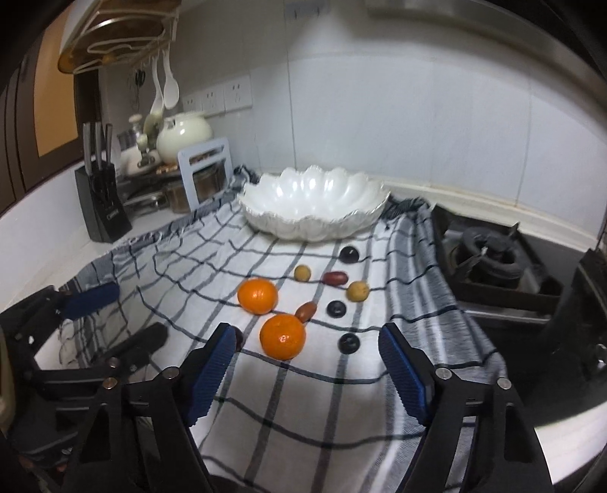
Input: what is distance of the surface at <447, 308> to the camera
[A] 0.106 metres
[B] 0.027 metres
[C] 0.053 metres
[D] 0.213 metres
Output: [D]
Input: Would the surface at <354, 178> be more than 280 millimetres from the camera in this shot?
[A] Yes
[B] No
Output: [A]
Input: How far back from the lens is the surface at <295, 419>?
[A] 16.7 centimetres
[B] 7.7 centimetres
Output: [A]
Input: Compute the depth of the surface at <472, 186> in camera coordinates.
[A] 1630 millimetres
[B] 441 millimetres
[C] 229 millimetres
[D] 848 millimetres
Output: [B]
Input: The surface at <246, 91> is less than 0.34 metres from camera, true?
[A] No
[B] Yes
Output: [A]
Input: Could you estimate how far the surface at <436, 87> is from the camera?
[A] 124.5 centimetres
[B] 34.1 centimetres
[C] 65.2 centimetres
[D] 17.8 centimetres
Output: [B]
